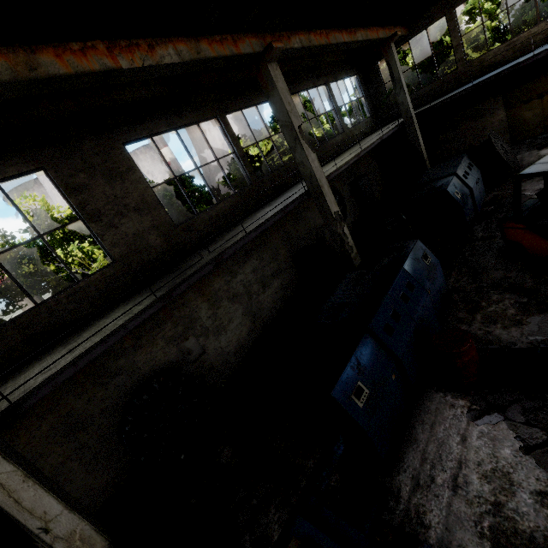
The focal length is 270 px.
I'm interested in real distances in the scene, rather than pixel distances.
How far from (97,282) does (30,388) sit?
10.5 feet

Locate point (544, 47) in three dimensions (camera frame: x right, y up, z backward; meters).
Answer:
(11.78, 9.87, -11.95)

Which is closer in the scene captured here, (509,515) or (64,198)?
(509,515)

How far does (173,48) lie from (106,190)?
372cm

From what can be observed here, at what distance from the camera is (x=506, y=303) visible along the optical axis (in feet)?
21.0

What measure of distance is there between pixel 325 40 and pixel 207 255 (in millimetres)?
8617

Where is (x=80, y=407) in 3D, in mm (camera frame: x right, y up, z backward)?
(-4525, -3121, -6422)

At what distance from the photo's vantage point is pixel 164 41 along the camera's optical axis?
541 centimetres

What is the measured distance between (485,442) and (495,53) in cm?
1835

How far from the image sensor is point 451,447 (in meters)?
4.48

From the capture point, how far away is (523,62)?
11.8 m

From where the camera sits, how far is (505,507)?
11.9ft

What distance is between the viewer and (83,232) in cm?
1634

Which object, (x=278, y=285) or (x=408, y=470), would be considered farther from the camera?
(x=278, y=285)

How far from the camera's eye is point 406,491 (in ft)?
14.0

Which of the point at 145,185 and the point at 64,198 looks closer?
the point at 64,198

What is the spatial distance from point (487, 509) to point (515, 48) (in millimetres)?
19189

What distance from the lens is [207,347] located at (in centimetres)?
870

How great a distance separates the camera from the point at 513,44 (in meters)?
13.2

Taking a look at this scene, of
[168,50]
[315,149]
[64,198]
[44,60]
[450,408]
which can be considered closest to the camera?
[44,60]

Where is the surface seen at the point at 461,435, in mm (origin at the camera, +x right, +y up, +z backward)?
(3124, -2683, -4555)

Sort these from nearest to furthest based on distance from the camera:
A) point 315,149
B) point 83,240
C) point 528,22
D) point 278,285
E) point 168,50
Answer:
point 168,50 → point 278,285 → point 315,149 → point 83,240 → point 528,22

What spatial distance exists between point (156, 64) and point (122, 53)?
1.93 feet
